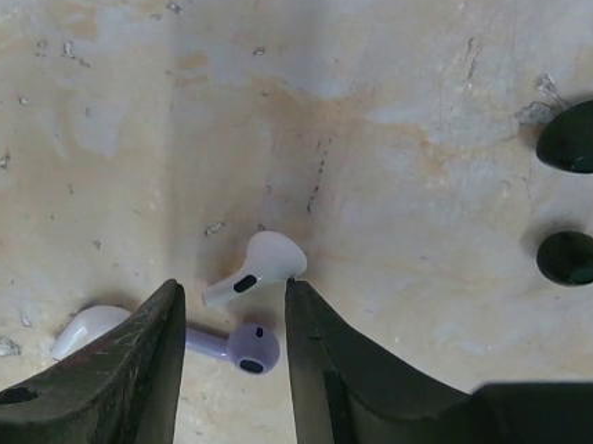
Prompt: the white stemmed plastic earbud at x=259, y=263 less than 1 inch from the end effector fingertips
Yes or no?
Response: Yes

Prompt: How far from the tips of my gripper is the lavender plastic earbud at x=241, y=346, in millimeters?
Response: 18 millimeters

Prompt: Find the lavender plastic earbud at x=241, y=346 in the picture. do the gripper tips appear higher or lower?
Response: Higher

